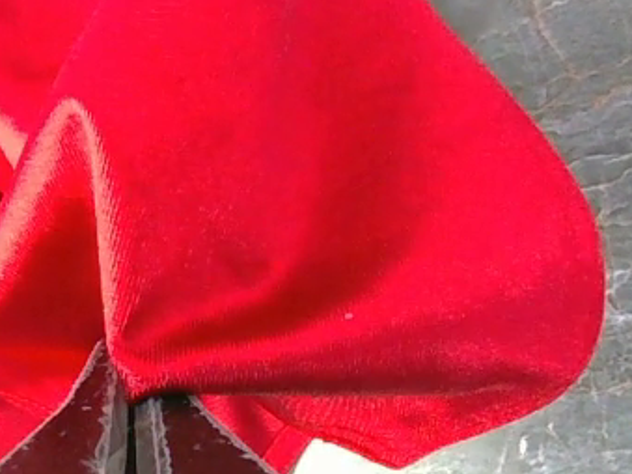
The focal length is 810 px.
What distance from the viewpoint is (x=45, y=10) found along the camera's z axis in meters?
0.251

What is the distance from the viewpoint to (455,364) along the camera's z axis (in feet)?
0.493

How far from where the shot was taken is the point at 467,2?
0.219 metres

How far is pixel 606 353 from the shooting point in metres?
0.203

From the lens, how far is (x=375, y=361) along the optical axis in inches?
5.57

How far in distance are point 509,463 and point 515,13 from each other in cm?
11.0

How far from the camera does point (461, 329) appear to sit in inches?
5.96

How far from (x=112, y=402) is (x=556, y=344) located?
0.093 metres

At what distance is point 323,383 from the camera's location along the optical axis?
5.34 inches

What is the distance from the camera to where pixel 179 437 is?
9.4 centimetres

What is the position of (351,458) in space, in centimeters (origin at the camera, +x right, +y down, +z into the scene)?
(0.9, 5.9, 22.1)

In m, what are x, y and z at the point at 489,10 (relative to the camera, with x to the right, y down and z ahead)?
(0.042, -0.056, 0.217)

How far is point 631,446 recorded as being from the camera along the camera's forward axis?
7.87 inches

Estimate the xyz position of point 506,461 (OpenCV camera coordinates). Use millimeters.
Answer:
(45, 55, 209)
